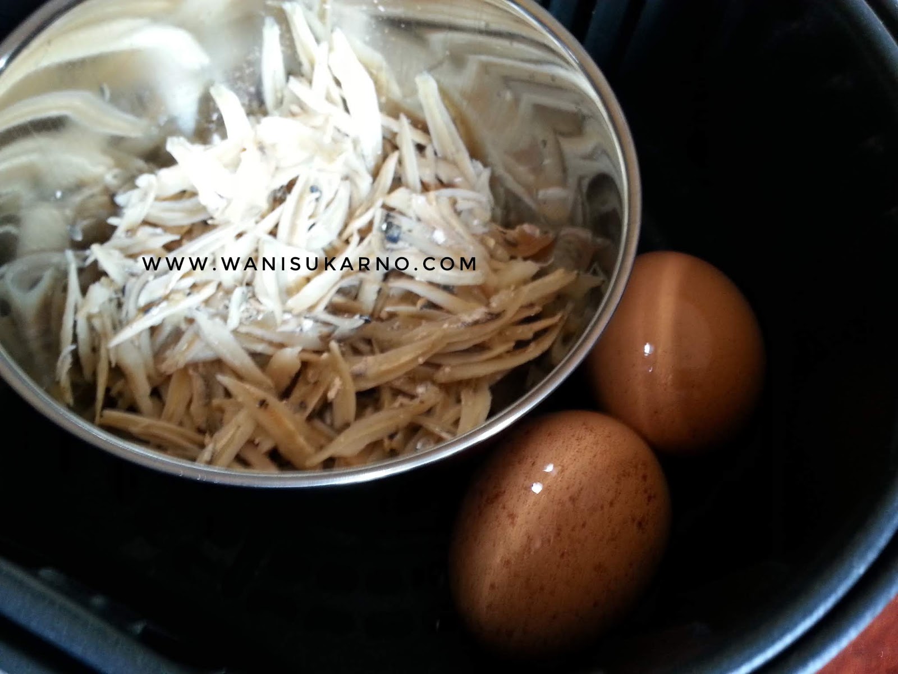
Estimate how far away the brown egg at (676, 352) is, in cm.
18.1
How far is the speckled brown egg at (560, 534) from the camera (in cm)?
15.9
